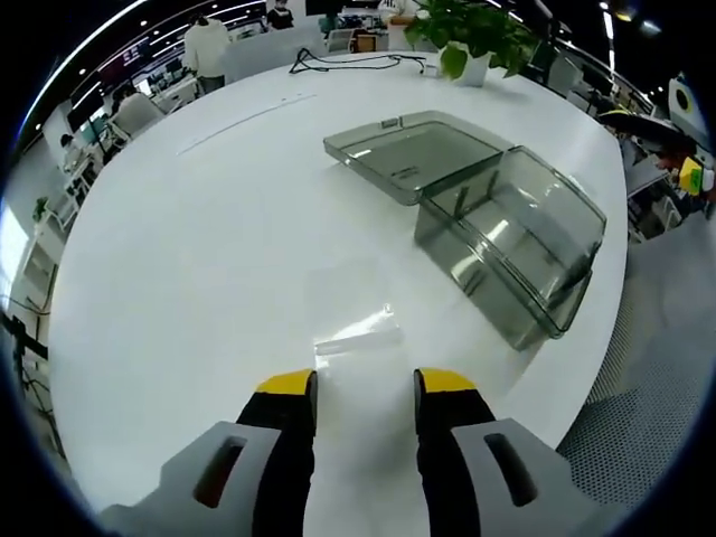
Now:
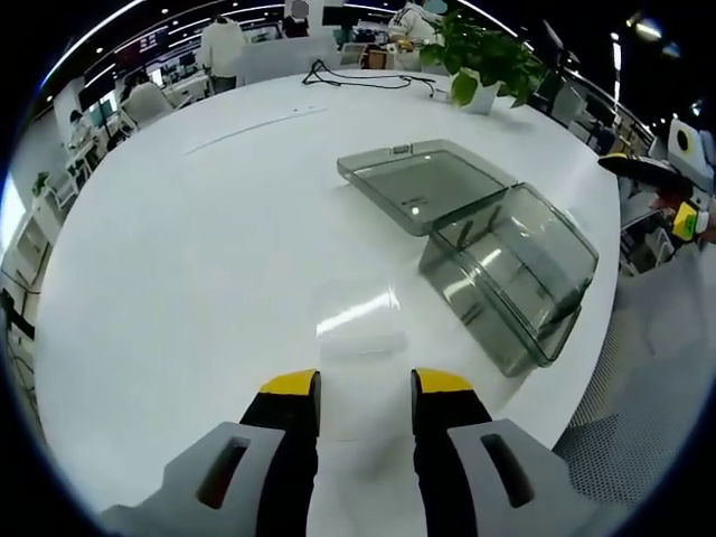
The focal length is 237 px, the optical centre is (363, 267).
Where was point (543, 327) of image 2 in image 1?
[553, 295]
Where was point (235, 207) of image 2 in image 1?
[228, 199]
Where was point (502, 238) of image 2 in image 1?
[504, 206]
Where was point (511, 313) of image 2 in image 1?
[515, 280]
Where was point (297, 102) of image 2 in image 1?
[285, 91]
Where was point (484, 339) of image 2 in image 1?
[490, 311]
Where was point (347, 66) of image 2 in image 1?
[335, 53]
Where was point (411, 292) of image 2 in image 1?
[408, 266]
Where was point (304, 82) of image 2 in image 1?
[292, 71]
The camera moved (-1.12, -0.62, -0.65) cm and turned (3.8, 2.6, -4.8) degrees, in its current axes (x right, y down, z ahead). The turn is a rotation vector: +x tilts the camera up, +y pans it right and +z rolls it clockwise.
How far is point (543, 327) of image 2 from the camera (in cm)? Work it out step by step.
In image 1: (553, 295)
Lens distortion: too large to triangulate
Estimated depth ≈ 15.2 cm
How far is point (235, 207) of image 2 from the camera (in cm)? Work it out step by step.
In image 1: (228, 199)
Lens distortion: too large to triangulate
Estimated depth ≈ 20.9 cm
